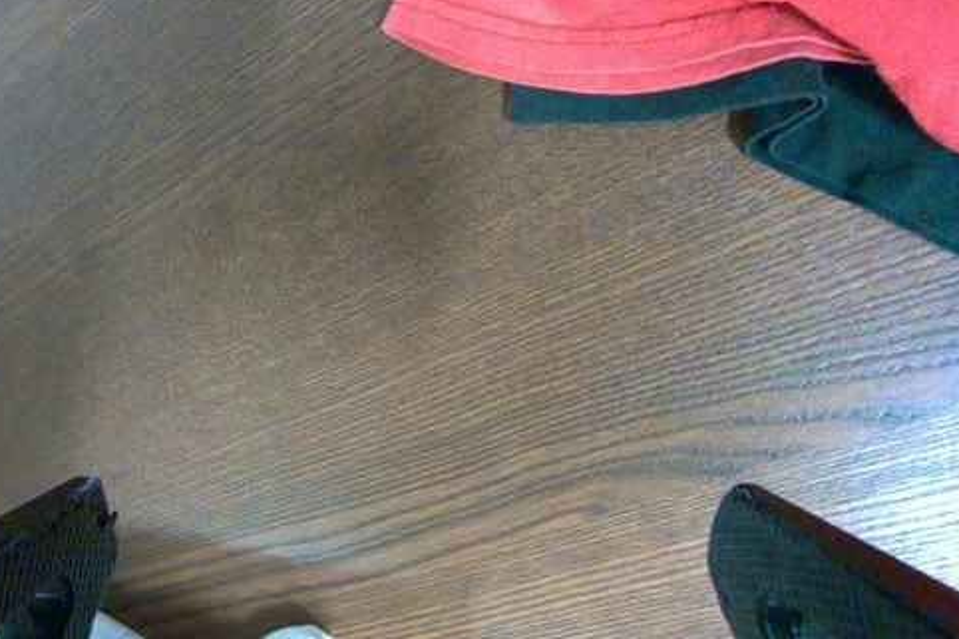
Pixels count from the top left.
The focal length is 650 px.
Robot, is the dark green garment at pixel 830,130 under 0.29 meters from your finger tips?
Yes
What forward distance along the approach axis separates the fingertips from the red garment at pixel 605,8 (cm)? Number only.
15.5
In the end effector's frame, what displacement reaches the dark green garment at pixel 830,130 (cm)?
12.2 right, 3.3 up, 11.8 forward
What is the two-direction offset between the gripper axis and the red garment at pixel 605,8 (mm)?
62 right, 64 up
